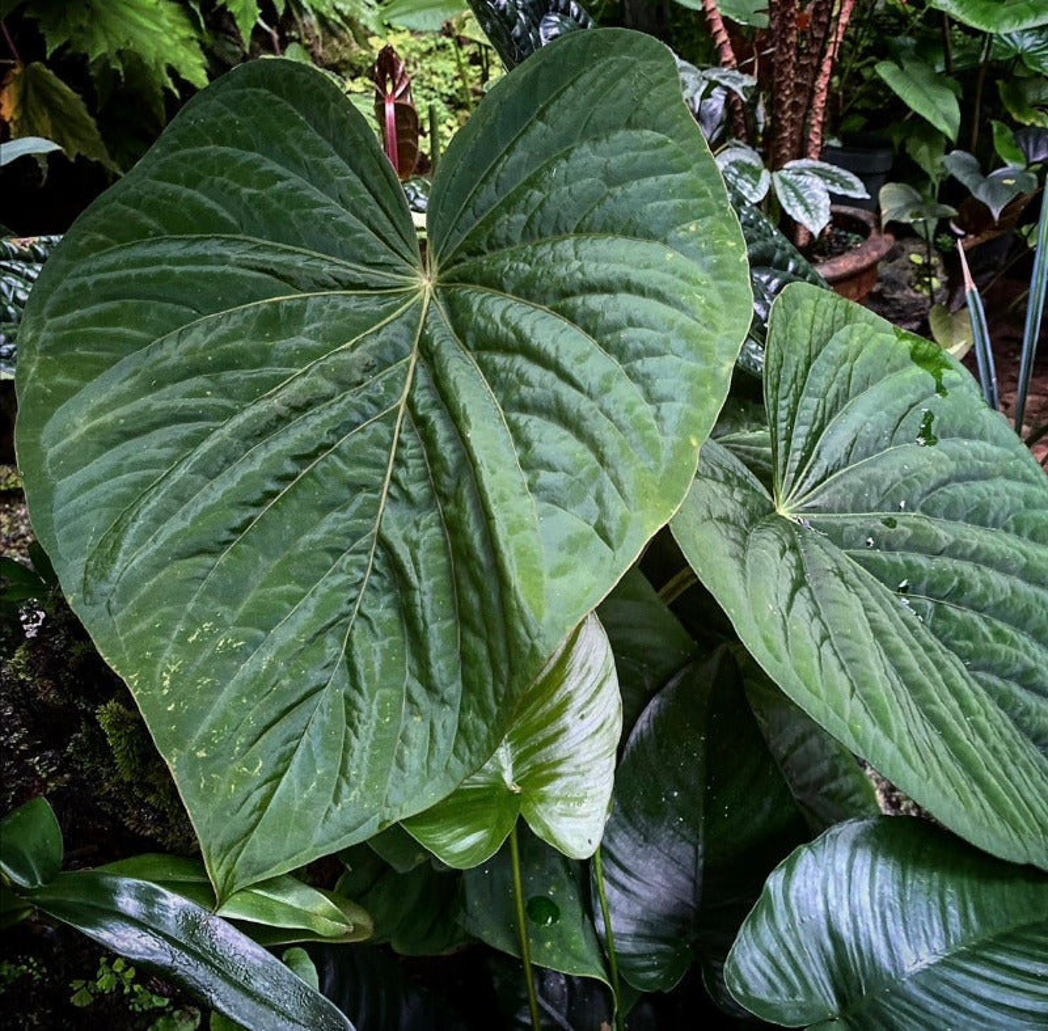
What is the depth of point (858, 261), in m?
1.822
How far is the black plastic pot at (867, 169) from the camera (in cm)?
250.0
